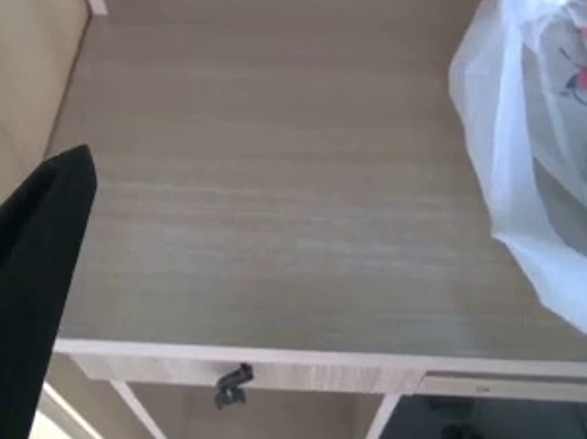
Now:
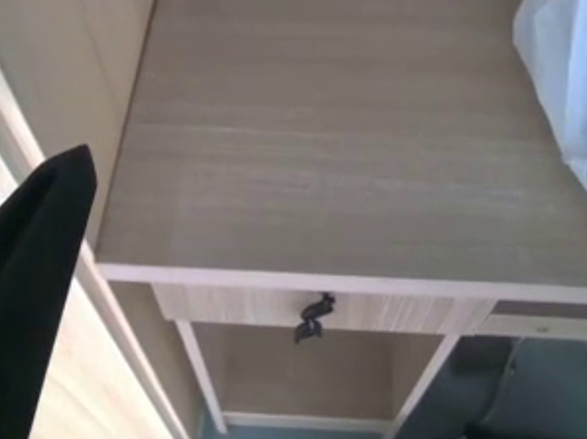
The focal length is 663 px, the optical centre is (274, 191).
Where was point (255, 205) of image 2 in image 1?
[168, 270]
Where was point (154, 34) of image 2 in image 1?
[76, 80]
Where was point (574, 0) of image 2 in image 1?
[505, 50]
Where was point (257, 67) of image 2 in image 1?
[181, 116]
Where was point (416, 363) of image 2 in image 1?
[369, 409]
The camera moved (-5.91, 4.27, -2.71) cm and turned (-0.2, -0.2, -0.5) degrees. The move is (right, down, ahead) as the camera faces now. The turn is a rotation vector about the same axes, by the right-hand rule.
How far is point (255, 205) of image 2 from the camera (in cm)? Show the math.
In image 1: (168, 270)
Lens distortion: small
Without the rotation = (168, 270) rotated by (0.2, 0.2, 0.5) degrees = (170, 267)
Parallax in x = 170 - 255 = -85 px
Pixels from centre = 170 - 274 = -104 px
Depth = (focal length * move right - pixels from centre * move ahead) / parallax = (663 * (-5.91) - (-104) * (-2.71)) / (-85) = (-3918.33 - 281.84) / (-85) = -4200.17 / (-85) = 49.4 cm
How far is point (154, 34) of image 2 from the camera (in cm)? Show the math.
In image 1: (76, 80)
Lens distortion: small
Without the rotation = (76, 80) rotated by (0.2, 0.2, 0.5) degrees = (79, 76)
Parallax in x = 79 - 154 = -75 px
Pixels from centre = 79 - 274 = -195 px
Depth = (focal length * move right - pixels from centre * move ahead) / parallax = (663 * (-5.91) - (-195) * (-2.71)) / (-75) = (-3918.33 - 528.45) / (-75) = -4446.78 / (-75) = 59.3 cm
